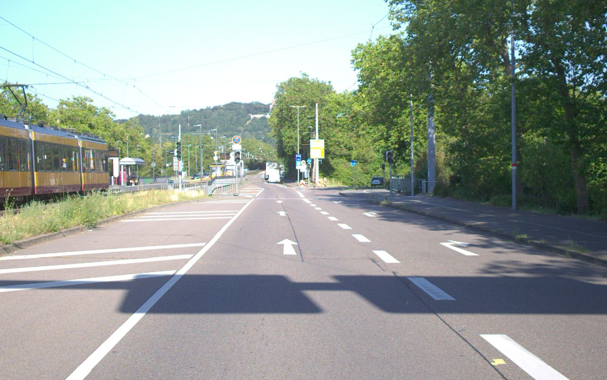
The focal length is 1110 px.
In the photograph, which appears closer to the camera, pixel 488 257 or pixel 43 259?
pixel 43 259

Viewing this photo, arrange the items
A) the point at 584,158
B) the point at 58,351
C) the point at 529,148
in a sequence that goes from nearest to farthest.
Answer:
the point at 58,351
the point at 584,158
the point at 529,148

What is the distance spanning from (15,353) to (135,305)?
3.47m

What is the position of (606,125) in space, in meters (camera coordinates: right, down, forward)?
(9.61, -2.03, 35.06)

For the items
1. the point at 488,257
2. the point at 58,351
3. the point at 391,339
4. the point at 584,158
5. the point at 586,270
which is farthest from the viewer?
the point at 584,158

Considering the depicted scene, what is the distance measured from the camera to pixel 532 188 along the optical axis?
152 ft

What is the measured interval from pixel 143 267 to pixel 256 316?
6373 mm

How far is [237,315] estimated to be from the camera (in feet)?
38.9

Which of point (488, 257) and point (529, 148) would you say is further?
point (529, 148)

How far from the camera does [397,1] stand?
188 feet

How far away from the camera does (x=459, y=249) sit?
2346 cm

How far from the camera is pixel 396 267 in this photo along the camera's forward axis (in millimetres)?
18834

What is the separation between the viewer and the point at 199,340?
10.0 m

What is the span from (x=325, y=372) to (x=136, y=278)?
307 inches

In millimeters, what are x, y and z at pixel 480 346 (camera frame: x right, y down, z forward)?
(1602, 1405, 10010)

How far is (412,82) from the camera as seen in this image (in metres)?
54.4

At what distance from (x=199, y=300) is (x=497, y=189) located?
41.1 meters

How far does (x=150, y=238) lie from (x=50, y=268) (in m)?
8.33

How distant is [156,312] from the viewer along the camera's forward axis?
475 inches

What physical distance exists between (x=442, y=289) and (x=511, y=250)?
28.3 feet

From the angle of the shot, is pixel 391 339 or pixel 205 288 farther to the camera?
pixel 205 288

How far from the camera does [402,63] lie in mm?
47336

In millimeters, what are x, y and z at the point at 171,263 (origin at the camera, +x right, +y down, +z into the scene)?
(-2233, 1237, 18735)
